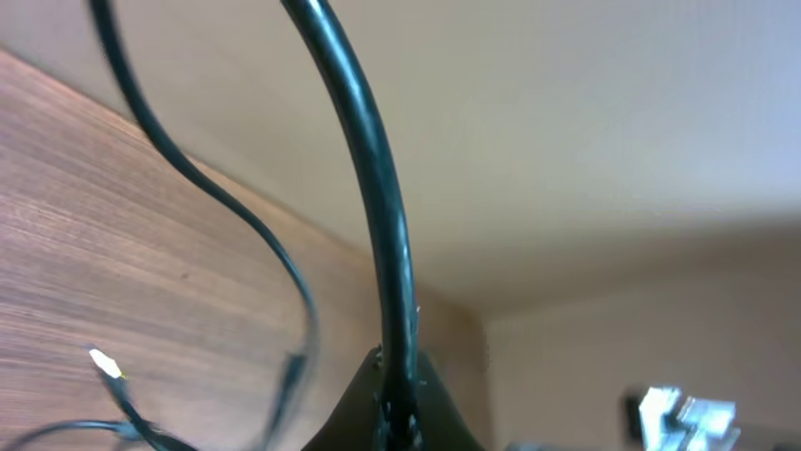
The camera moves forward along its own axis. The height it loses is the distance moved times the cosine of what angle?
Approx. 58°
